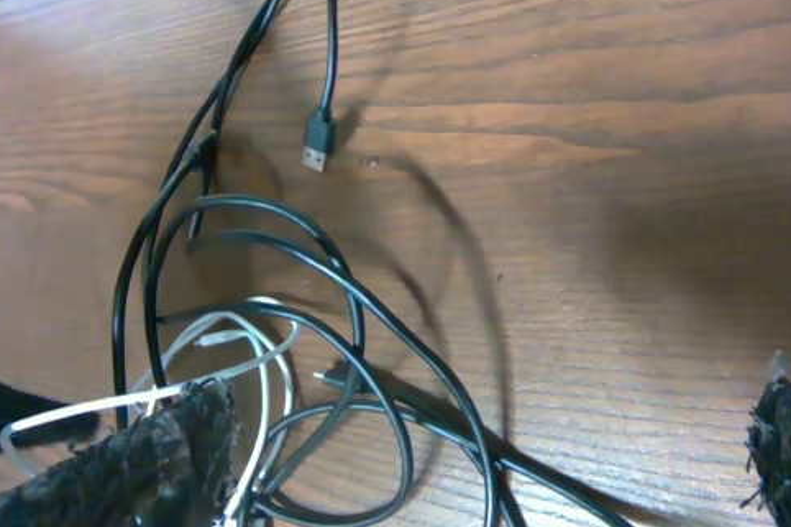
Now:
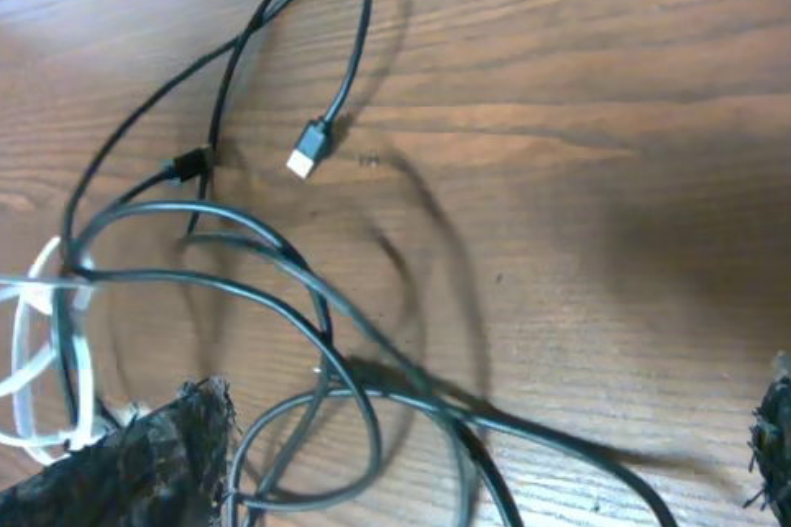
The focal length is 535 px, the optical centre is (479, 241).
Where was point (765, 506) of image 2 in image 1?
[762, 506]
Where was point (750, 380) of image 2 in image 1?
[750, 379]
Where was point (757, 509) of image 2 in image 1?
[754, 509]
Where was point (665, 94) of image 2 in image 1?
[665, 93]
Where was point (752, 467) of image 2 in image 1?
[749, 466]
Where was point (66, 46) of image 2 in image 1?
[66, 46]
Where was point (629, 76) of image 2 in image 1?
[629, 75]
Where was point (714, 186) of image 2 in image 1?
[714, 185]
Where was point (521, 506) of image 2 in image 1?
[522, 504]
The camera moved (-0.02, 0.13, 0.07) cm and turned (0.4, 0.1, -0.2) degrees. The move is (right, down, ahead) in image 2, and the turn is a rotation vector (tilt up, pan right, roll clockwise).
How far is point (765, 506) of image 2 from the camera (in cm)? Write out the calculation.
Same point in image 1: (762, 506)
Lens distortion: small
With the camera's turn undone = (762, 506) rotated by (-0.4, -0.1, 0.2) degrees = (761, 511)
Shift in y = 511 − 506 = 5 px, too small to triangulate
Depth ≈ 16.2 cm
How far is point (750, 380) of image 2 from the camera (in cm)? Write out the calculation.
Same point in image 1: (750, 379)
Lens distortion: small
With the camera's turn undone = (750, 379) rotated by (-0.4, -0.1, 0.2) degrees = (749, 384)
Shift in y = 384 − 380 = 4 px, too small to triangulate
Depth ≈ 17.3 cm
